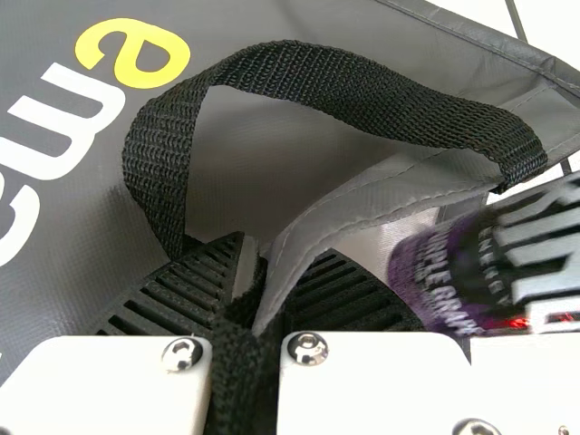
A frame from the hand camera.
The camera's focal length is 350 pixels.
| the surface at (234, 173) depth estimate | 22.6 centimeters |
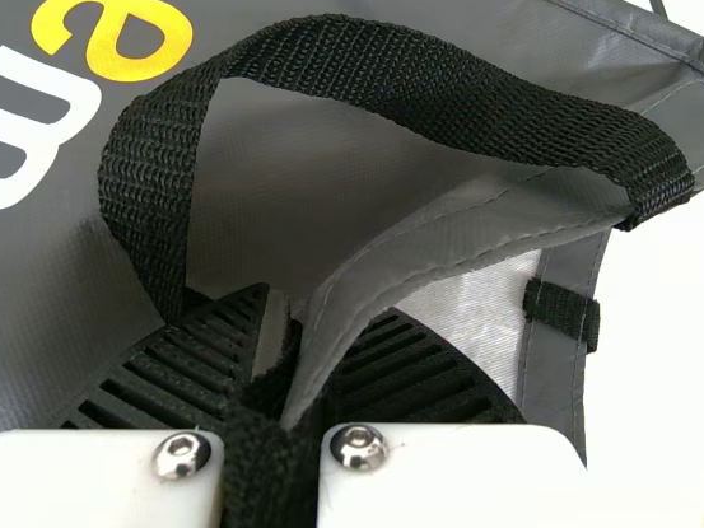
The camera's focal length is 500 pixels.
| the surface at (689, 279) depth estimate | 34.6 centimeters |
